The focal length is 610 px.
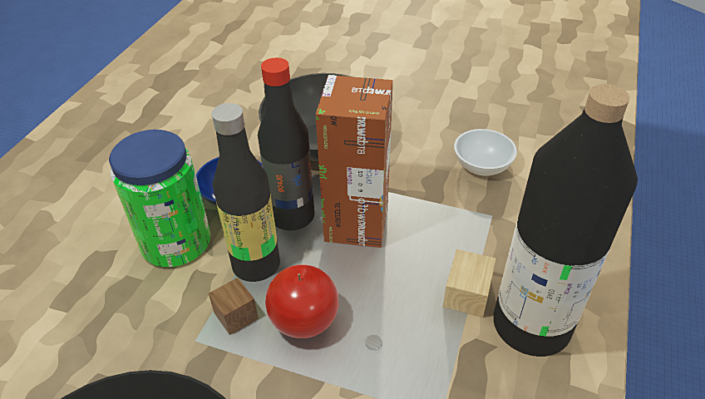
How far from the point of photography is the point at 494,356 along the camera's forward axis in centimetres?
66.8

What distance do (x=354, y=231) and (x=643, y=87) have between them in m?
2.052

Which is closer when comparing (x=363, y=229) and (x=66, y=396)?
(x=66, y=396)

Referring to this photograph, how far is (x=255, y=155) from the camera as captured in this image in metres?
0.913

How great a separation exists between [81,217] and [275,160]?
0.302 m

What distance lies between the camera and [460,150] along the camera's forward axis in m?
0.890

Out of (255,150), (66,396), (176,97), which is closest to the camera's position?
(66,396)

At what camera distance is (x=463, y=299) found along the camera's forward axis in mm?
692

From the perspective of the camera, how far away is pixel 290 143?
705 millimetres

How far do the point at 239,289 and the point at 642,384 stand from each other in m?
1.226

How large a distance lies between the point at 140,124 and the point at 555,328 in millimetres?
688

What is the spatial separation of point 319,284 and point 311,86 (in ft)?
1.346

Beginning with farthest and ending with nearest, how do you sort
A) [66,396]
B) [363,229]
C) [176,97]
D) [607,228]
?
[176,97] → [363,229] → [66,396] → [607,228]

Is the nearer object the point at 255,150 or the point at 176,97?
the point at 255,150

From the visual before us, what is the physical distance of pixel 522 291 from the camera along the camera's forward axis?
612 millimetres

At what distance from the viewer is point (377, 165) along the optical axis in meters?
0.683

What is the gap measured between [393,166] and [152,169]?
35.8 cm

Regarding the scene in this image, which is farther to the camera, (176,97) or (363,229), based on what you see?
(176,97)

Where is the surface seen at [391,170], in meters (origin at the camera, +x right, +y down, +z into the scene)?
(0.057, -0.041, 0.884)

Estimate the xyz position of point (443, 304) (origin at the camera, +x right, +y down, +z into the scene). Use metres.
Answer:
(0.105, 0.122, 0.711)

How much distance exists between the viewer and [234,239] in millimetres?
694

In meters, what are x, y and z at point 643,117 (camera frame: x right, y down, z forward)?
(1.076, -0.302, 2.271)

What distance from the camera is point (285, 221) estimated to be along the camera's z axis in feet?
2.597
